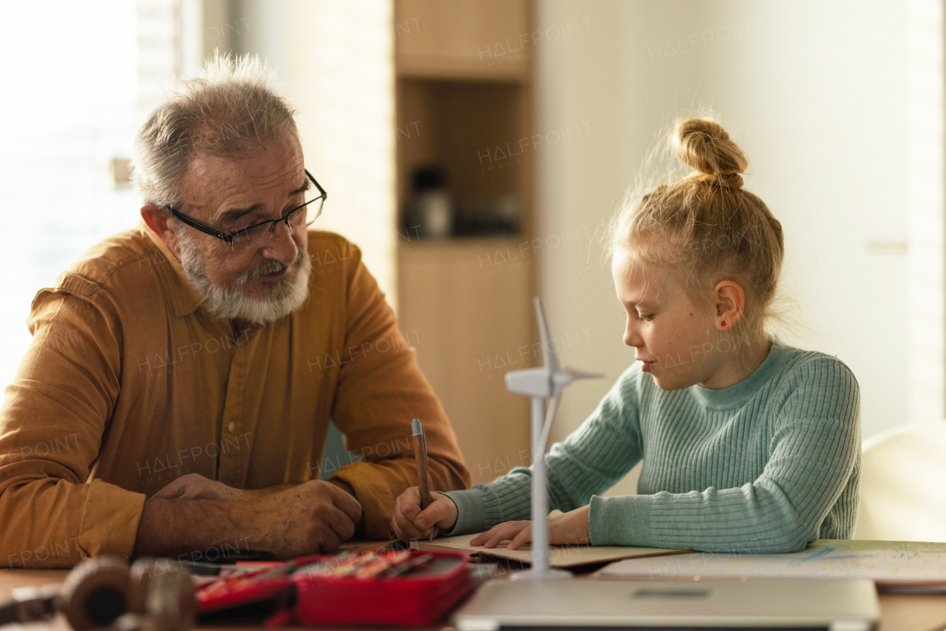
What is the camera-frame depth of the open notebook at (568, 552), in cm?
106.8
